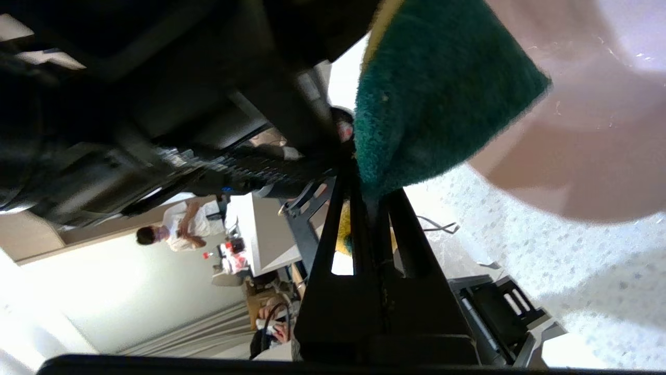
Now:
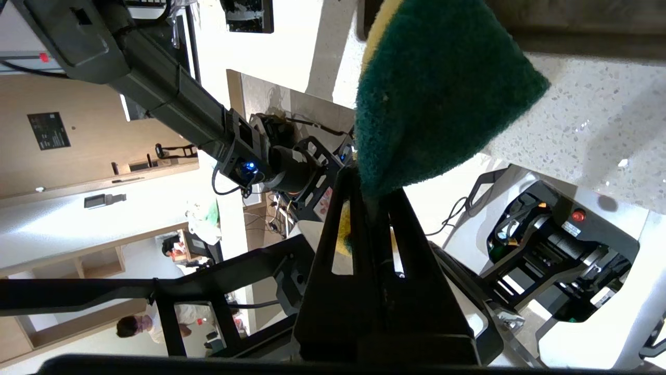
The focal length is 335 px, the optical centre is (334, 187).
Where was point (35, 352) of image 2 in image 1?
[66, 249]
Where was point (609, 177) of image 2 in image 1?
out of view
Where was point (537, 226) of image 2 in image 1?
hidden
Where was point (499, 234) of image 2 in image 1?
hidden
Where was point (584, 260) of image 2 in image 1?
hidden
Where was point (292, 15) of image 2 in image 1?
out of view
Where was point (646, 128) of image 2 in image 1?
out of view
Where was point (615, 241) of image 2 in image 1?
out of view
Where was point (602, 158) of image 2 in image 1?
out of view
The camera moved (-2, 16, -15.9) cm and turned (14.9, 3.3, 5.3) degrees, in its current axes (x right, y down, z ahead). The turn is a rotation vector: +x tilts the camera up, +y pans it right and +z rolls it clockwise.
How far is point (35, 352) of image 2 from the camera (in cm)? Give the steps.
Match in image 1: (66, 249)
Lens distortion: small
Corrected for the turn = (66, 249) rotated by (-14.9, -3.3, -5.3) degrees = (15, 383)
Disparity in y = 383 - 352 = 31 px
Pixels from centre = 383 - 187 = 196 px
Depth = (focal length * move down - pixels from centre * move ahead) / disparity = (335 * 16 - 196 * (-15.9)) / 31 = (5360 - (-3116.4)) / 31 = 8476.4 / 31 = 273.4 cm
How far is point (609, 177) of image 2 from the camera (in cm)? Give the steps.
Match in image 1: out of view, so can't triangulate
Depth by eye: about 25.9 cm
